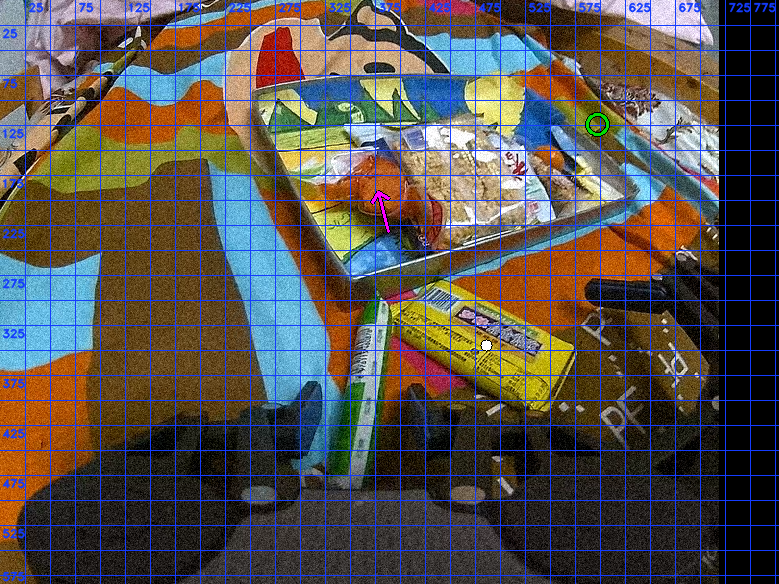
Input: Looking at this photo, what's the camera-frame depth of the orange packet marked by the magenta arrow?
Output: 23 cm.
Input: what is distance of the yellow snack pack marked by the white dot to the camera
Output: The depth is 17 cm.
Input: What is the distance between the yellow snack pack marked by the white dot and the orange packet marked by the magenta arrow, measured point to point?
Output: Somewhere around 12 cm.
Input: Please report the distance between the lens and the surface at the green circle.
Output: Looks like 39 cm.
